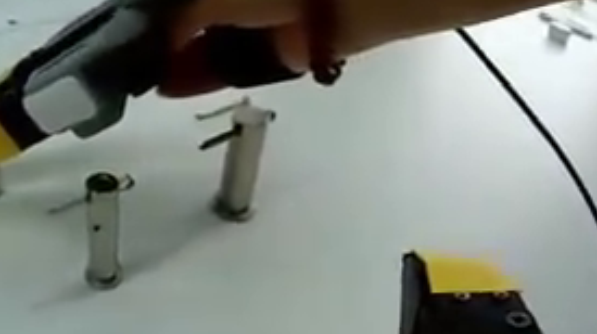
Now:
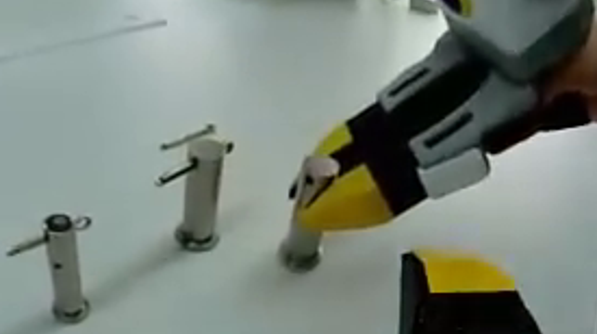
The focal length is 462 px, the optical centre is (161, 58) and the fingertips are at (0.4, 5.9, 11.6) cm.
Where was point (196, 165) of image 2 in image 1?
[239, 131]
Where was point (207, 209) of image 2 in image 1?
[246, 179]
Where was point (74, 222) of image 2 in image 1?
[118, 181]
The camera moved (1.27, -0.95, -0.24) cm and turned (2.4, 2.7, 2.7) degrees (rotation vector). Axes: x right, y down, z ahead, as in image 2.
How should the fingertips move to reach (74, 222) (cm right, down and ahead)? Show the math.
Match in image 1: (118, 181)
Lens distortion: too large to triangulate
Estimated depth ≈ 18.1 cm
Right of the camera ≈ -3.6 cm
Down from the camera ≈ 6.8 cm
Offset = (right, down, depth) − fingertips = (-3.6, 6.8, 18.1) − (0.4, 5.9, 11.6) = (-4.0, 0.9, 6.5) cm
If I closed now, would that point be between the fingertips? no
